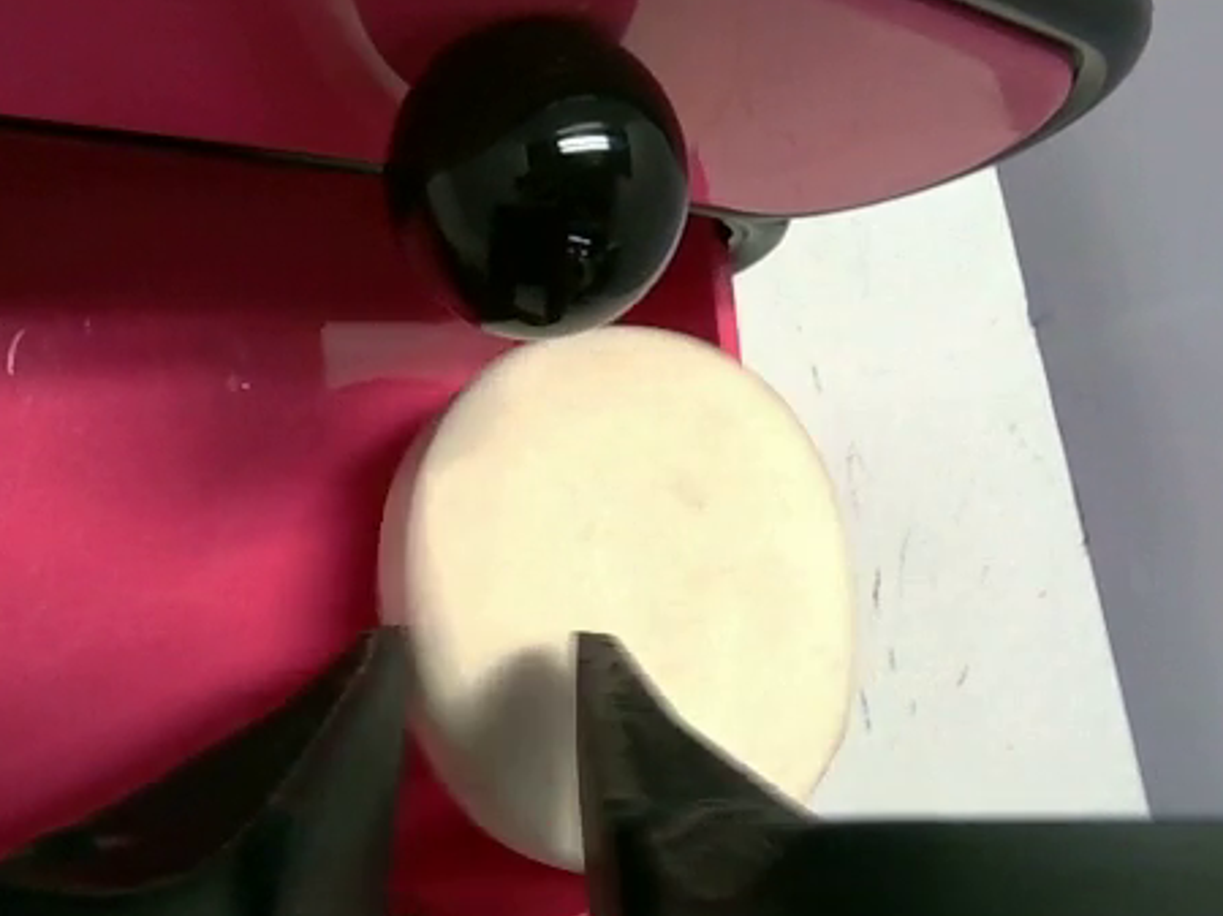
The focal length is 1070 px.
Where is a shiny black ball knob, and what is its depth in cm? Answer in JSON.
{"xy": [539, 175], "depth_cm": 9.8}
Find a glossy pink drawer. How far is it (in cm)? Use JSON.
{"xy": [4, 523], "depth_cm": 14.9}
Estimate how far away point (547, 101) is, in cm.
9.7
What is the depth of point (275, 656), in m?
0.173
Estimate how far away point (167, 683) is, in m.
0.163
